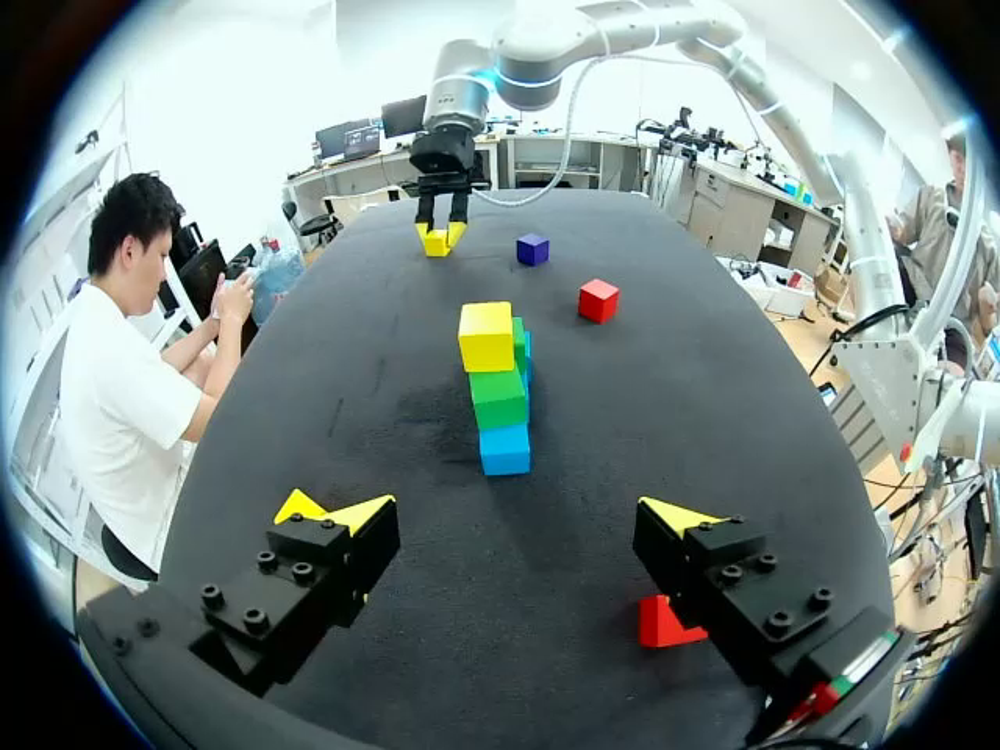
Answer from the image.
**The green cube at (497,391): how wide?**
Close to 30 mm.

